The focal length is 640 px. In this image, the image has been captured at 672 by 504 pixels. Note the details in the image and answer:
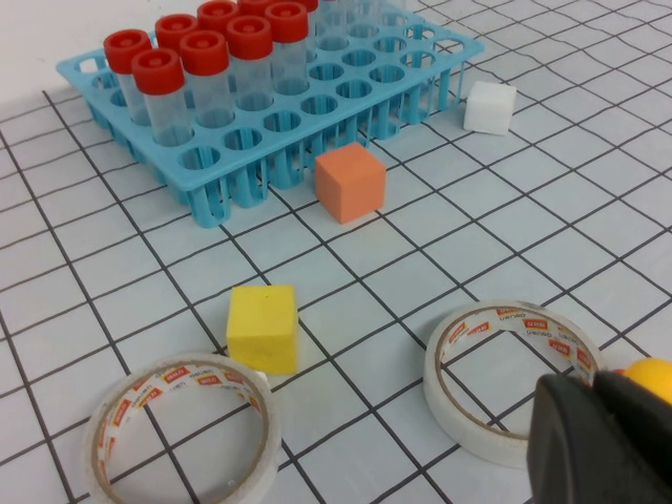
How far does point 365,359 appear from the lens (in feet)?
1.143

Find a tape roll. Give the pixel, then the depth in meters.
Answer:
(515, 374), 0.341 meters

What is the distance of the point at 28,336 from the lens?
0.364 metres

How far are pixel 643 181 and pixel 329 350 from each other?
264mm

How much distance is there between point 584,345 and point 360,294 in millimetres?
126

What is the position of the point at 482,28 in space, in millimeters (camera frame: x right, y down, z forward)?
(142, -225, 633)

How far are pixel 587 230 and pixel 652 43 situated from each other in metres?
0.297

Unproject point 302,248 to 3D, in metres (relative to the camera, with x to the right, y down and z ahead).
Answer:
(-0.022, -0.006, 0.411)

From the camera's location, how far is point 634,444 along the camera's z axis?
89mm

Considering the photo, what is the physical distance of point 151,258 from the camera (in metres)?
0.406

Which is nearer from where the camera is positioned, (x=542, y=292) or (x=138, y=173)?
(x=542, y=292)

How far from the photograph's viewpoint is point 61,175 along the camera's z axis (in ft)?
1.545

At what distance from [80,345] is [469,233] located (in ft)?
0.808

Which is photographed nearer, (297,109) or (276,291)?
(276,291)

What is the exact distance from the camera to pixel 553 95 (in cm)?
54.1

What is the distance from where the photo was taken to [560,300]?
37.6 centimetres

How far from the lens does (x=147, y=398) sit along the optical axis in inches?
12.92

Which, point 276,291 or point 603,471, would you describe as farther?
point 276,291
